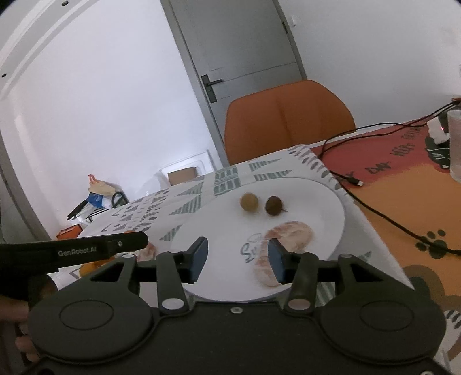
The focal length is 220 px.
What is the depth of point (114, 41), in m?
1.297
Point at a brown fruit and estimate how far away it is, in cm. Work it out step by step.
Pixel: (249, 202)
Edges: (249, 192), (249, 212)
Apparent span = 212 − 192 = 20 px
Physical span ≈ 2.7 cm
Distance = focal length × physical span / apparent span = 220 × 2.7 / 20 = 29.7 cm
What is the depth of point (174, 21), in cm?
126.1
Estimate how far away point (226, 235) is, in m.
0.283
